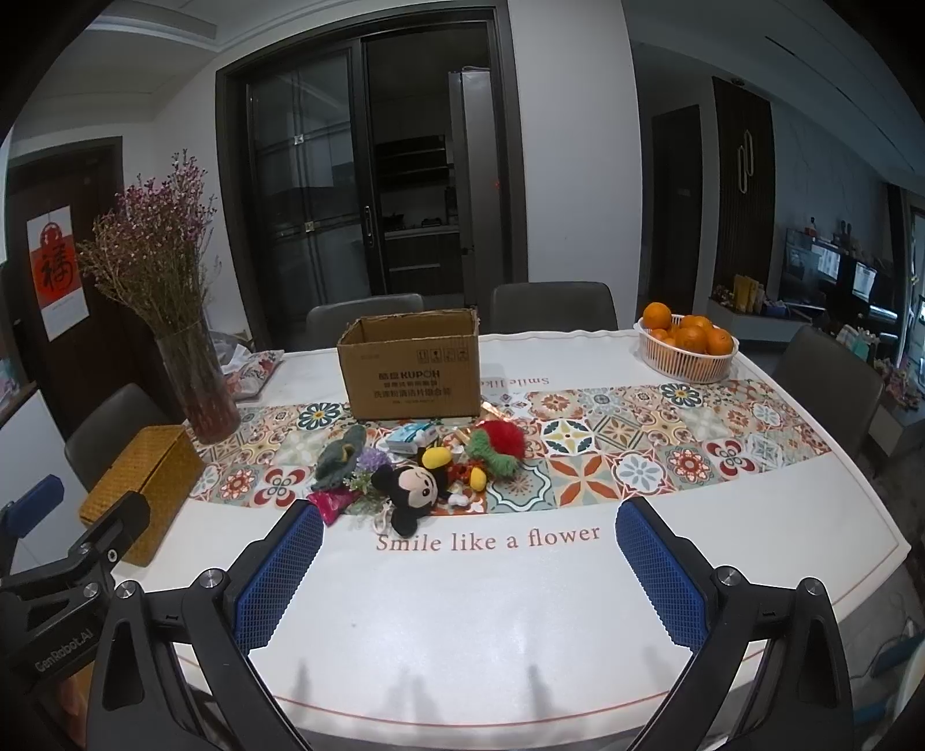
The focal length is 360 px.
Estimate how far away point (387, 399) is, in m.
0.606
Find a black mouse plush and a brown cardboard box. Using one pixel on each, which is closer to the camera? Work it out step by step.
Black mouse plush: pixel (412, 489), depth ≈ 42.0 cm
Brown cardboard box: pixel (406, 363), depth ≈ 56.9 cm
Depths: 42.0 < 56.9
Closer: black mouse plush
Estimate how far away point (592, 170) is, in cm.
134.5
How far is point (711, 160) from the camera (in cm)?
186.3
